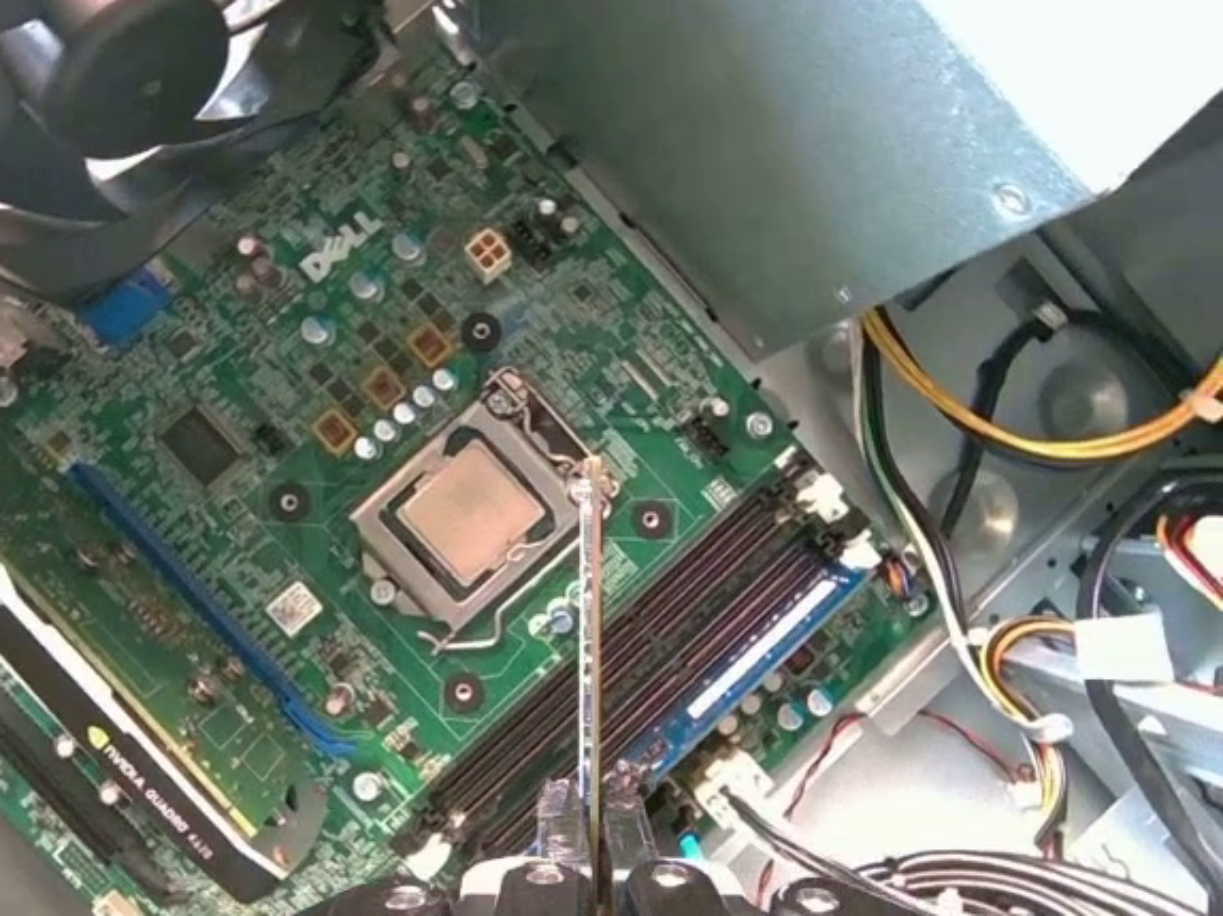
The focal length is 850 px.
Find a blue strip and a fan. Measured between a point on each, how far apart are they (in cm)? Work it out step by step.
Blue strip: pixel (88, 476), depth: about 23.3 cm
Fan: pixel (9, 75), depth: about 13.8 cm
Gap across the image: about 7.5 cm
Depth gap = 23.3 - 13.8 = 9.5 cm
Straight-line distance = sqrt(gap across the image^2 + depth gap^2) = sqrt(7.5^2 + 9.5^2) = 12.1 cm
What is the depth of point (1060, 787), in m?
0.226
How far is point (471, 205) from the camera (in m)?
0.252
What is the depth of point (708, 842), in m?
0.236
